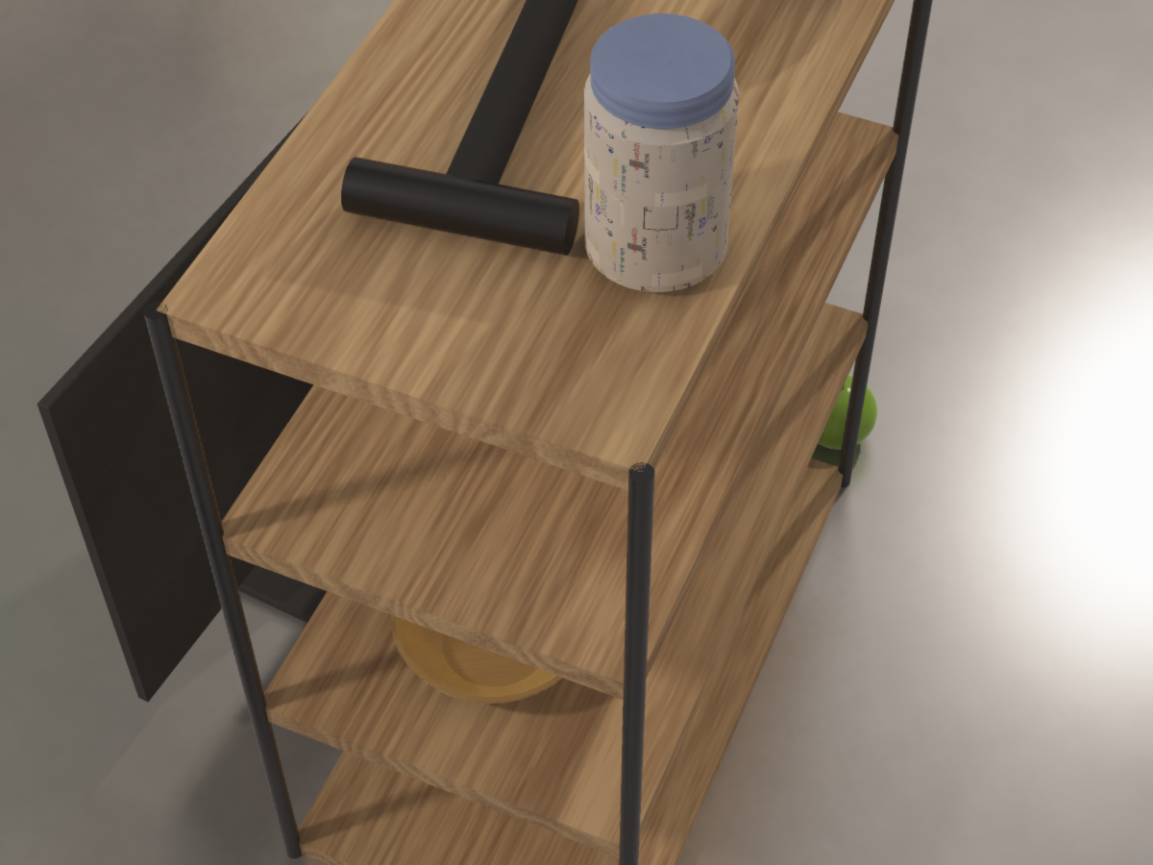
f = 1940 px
### Determine whether the point at column 839, row 284 or the hammer @ column 481, row 157 is closer to the camera. Answer in a sentence.
Between the point at column 839, row 284 and the hammer @ column 481, row 157, the lens is nearest to the hammer @ column 481, row 157.

### Determine whether the jar @ column 659, row 152 or the point at column 384, row 118 is closer to the camera. Answer in a sentence.
Between the jar @ column 659, row 152 and the point at column 384, row 118, the lens is nearest to the jar @ column 659, row 152.

### Determine whether the point at column 441, row 425 or the point at column 150, row 662 is closer to the camera. Answer in a sentence.
Between the point at column 441, row 425 and the point at column 150, row 662, the lens is nearest to the point at column 441, row 425.

### Determine whether the point at column 1112, row 451 or the point at column 459, row 373 is closer to the camera. Answer in a sentence.
Between the point at column 1112, row 451 and the point at column 459, row 373, the lens is nearest to the point at column 459, row 373.

